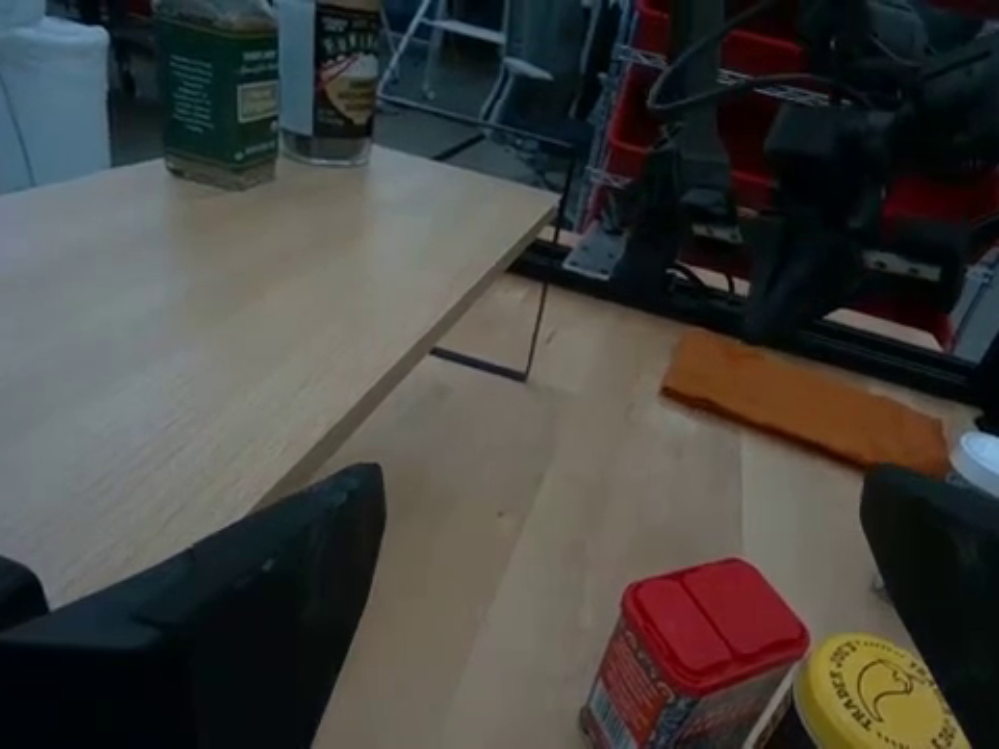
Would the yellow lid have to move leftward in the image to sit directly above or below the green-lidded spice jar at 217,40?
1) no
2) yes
2
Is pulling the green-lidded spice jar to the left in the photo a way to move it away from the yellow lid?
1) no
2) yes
2
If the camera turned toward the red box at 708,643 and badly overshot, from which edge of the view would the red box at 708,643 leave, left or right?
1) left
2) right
1
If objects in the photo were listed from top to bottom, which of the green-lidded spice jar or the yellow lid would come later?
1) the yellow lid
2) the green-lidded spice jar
1
